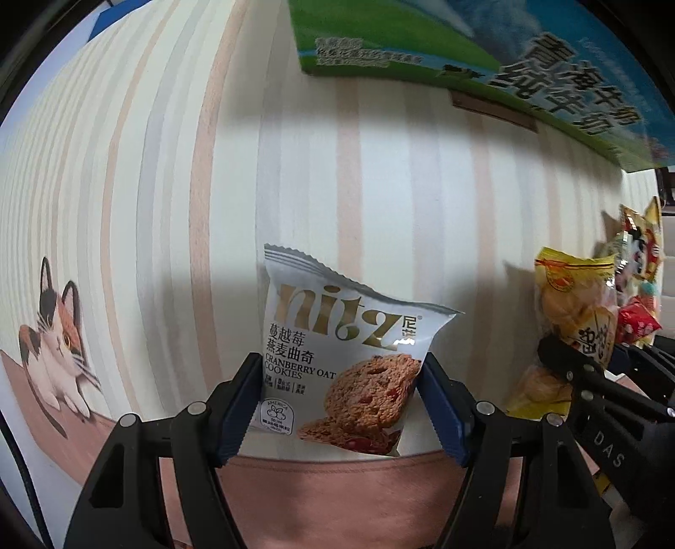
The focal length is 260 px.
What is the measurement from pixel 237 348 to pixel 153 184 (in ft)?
0.374

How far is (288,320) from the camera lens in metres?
0.109

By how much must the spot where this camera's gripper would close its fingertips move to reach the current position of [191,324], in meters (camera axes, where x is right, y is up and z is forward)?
(-0.083, 0.013, 0.001)

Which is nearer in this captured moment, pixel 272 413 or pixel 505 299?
pixel 272 413

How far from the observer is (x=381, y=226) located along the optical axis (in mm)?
128

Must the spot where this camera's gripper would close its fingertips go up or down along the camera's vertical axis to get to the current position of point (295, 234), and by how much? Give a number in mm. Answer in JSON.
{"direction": "up", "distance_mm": 61}

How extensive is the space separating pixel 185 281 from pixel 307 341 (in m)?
0.079

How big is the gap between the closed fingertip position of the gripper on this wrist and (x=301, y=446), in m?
0.069

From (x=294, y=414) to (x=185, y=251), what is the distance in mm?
103

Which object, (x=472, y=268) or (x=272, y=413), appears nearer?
(x=272, y=413)

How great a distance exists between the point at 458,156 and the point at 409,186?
4.0 cm

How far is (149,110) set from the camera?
116 millimetres

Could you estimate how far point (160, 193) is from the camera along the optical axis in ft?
0.404

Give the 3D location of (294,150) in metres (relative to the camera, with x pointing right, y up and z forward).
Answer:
(-0.022, 0.071, 0.123)

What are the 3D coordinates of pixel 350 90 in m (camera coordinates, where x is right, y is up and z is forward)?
(0.008, 0.114, 0.120)

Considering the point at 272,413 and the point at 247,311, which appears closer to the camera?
the point at 272,413

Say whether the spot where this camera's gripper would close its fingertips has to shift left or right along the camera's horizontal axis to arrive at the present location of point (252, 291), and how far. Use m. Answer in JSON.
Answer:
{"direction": "left", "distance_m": 0.043}

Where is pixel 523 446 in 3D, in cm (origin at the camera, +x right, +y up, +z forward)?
(6.1, -5.2, 5.6)

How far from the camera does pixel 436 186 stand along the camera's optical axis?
127mm

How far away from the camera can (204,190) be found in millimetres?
123

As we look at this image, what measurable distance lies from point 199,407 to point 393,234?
0.379ft

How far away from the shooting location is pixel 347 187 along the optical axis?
0.125m

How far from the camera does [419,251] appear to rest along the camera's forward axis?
130mm

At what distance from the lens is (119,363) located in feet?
0.446

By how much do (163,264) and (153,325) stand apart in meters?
0.040
